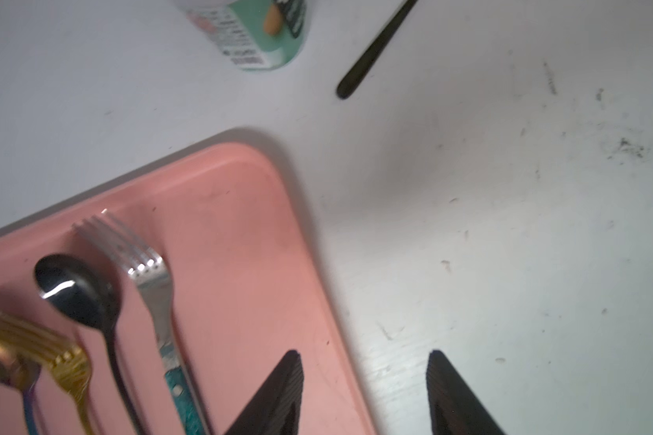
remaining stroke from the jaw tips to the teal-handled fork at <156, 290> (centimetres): 7.6
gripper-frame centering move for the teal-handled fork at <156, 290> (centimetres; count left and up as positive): (14.3, -3.6)
